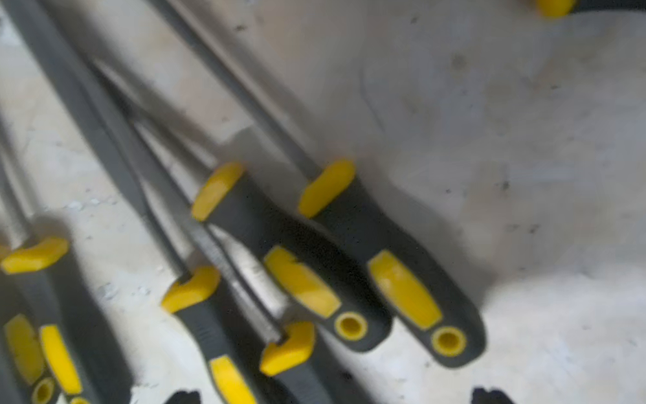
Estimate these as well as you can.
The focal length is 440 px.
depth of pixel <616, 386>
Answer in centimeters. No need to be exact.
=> ~13 cm
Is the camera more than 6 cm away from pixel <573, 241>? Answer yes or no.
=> Yes
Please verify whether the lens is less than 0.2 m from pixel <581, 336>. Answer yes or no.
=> Yes
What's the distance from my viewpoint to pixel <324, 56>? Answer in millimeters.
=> ~102 mm
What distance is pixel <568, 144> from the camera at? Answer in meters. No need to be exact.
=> ~0.10 m
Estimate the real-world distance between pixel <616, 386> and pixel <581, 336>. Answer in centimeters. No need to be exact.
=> ~2 cm
